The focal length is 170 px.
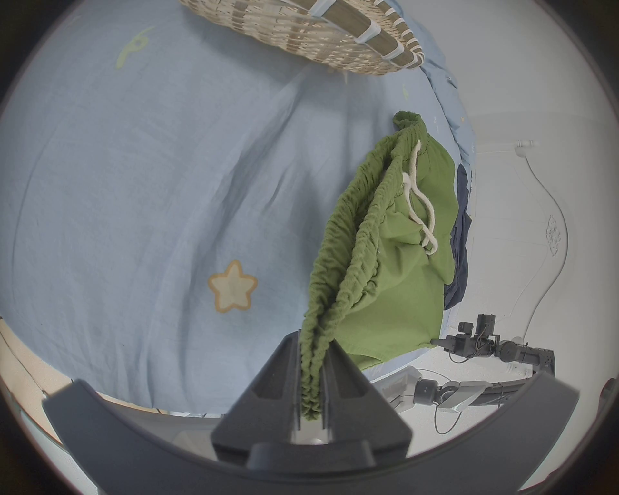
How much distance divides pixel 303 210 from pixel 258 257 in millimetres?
53

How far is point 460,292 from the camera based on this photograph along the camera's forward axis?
19.31 inches

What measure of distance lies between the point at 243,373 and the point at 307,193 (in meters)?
0.163

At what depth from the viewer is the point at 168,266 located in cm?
8.3

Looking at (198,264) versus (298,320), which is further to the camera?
(298,320)

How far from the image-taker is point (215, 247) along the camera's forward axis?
100mm

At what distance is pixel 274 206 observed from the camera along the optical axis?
0.398 ft

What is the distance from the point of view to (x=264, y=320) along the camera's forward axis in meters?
0.125

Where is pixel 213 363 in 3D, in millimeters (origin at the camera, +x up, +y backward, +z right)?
(-89, -102, -74)

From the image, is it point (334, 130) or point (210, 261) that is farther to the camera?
point (334, 130)

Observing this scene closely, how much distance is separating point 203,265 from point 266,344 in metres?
0.084

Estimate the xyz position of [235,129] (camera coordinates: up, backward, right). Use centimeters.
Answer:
(8.2, -9.5, -5.1)

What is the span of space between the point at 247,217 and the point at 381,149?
150mm

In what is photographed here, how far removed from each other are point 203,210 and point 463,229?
0.813 m

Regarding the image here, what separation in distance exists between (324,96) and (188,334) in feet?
0.771

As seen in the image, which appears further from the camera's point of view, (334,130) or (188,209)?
(334,130)

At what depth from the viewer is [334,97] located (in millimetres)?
137

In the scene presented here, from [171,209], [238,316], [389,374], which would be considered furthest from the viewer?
[389,374]

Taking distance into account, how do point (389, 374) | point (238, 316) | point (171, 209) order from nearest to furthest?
1. point (171, 209)
2. point (238, 316)
3. point (389, 374)

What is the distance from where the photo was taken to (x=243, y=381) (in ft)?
0.384

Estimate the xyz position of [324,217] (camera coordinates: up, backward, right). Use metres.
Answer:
(0.027, -0.149, 0.013)

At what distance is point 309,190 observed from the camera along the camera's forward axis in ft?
0.448

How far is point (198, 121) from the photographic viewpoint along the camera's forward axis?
0.264 ft
